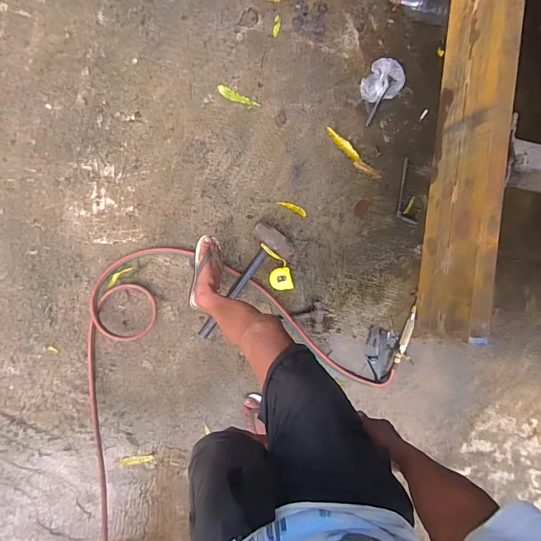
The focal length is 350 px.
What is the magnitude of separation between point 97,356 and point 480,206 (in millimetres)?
1160

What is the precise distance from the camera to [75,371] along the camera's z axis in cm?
115.5

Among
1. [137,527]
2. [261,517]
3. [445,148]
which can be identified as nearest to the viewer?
[261,517]

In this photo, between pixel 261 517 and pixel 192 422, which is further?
pixel 192 422

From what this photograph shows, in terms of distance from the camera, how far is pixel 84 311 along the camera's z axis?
118.0cm

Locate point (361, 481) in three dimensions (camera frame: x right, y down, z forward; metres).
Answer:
(0.140, 0.322, 0.545)

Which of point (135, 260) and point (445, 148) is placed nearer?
point (445, 148)

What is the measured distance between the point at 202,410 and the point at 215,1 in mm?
1424

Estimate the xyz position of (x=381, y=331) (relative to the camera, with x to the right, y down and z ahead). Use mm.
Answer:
(410, 222, 1289)

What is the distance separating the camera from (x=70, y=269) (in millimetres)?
1195

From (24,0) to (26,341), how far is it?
1.182 metres

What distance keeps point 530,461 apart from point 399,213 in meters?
1.057

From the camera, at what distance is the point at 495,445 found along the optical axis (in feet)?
4.336

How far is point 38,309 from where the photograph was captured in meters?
1.180

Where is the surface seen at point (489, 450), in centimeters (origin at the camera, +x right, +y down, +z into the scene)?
(82.0, 67.1, 132.1)

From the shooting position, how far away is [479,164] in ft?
1.894

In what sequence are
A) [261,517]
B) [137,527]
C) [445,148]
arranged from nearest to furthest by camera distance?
1. [261,517]
2. [445,148]
3. [137,527]

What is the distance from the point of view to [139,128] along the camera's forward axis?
1.208m

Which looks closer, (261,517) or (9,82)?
(261,517)

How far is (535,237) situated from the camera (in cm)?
131.2

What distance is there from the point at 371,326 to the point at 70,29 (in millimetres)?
1501

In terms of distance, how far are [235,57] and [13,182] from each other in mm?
881

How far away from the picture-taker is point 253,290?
122.1 cm
